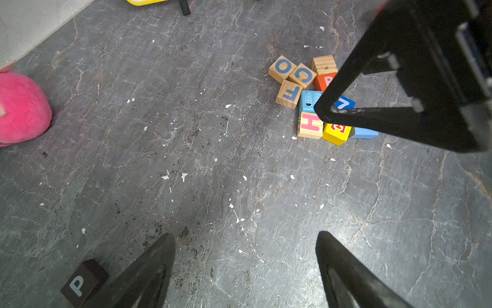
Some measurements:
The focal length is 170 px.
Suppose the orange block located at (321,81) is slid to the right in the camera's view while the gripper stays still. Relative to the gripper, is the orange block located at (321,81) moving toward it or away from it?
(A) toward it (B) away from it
(B)
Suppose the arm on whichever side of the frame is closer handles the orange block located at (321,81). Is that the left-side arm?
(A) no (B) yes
(A)
